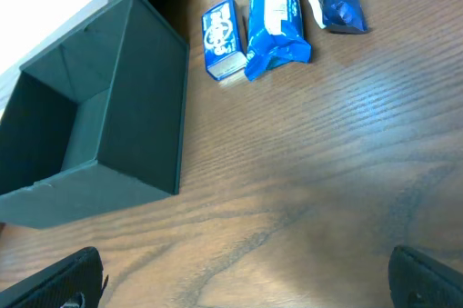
What is the up/down distance the TCP must travel in the tool frame to align with the small blue packet @ <278, 46>? Round it. Say it as you would aloud. -> Six centimetres up.
Determine the axial distance between the fingertips and the small blue packet @ <278, 46>. Round it. Say it as you would aloud. -> Seventeen centimetres.
Which direction and how far sideways to align the fingertips with the small blue packet @ <278, 46>? Round it. Say it as you would aloud. -> Three centimetres to the right.
